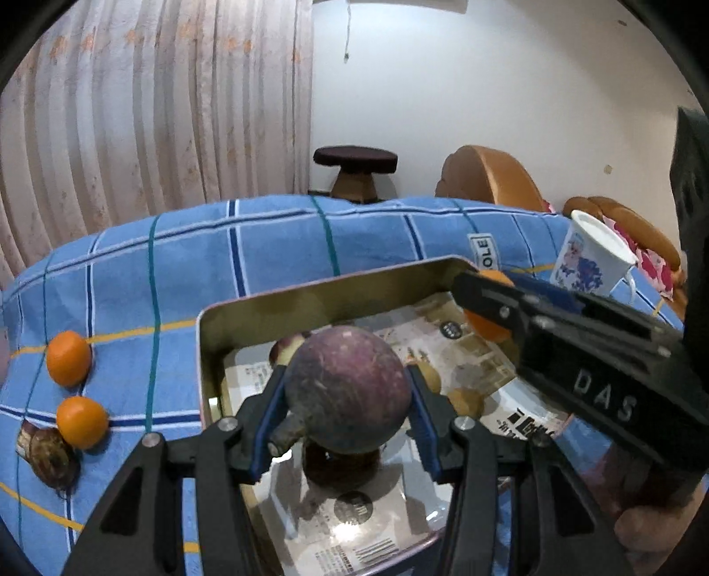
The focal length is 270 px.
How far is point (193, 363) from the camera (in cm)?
16.4
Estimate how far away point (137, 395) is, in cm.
13.6
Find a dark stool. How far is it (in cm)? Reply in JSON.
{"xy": [358, 162], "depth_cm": 163.6}
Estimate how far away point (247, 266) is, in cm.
20.2
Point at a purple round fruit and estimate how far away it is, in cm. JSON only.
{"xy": [348, 388], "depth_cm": 8.4}
